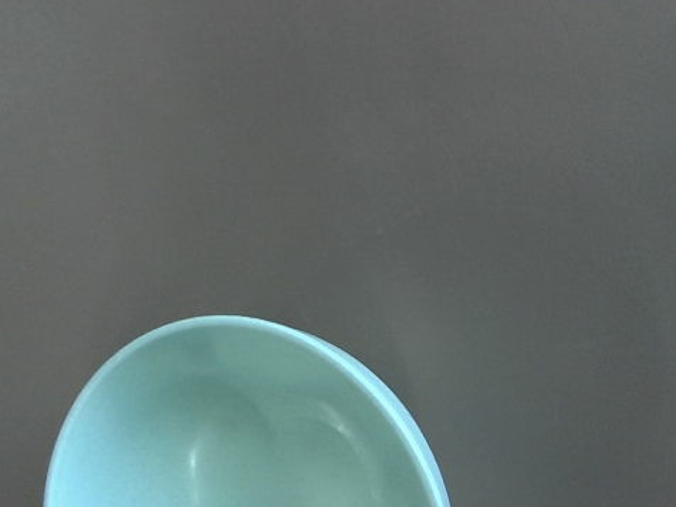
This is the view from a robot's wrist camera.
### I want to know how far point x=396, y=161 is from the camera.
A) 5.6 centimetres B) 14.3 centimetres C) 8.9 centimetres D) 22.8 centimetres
D)

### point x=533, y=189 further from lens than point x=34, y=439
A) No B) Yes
A)

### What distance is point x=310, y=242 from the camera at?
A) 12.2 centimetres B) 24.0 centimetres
B)

